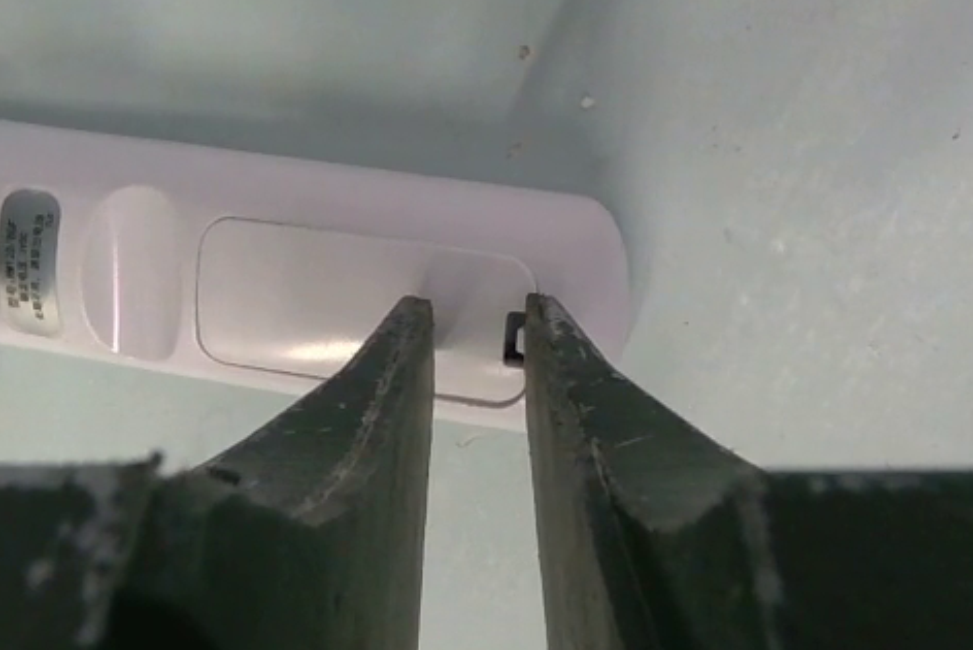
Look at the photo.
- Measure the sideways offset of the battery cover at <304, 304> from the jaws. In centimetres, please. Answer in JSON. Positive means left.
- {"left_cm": 3.0}
